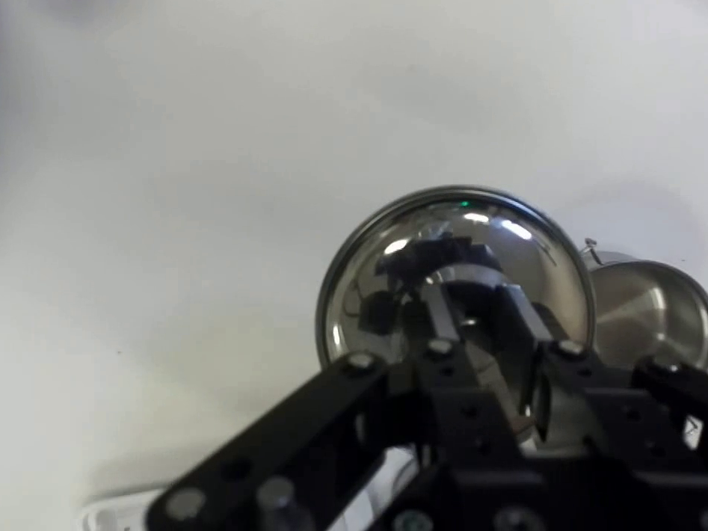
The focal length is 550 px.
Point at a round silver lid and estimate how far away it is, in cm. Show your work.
Position in the image: (457, 232)
Edge pixels: (324, 281), (582, 260)
Span in the image = √((582 − 324)² + (281 − 260)²) = 259 px
Physical span ≈ 9.1 cm
Depth = focal length × physical span / span in the image = 550 × 9.1 / 259 = 19.3 cm
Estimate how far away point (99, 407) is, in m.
0.326
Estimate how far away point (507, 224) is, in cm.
18.8
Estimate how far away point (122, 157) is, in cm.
28.1
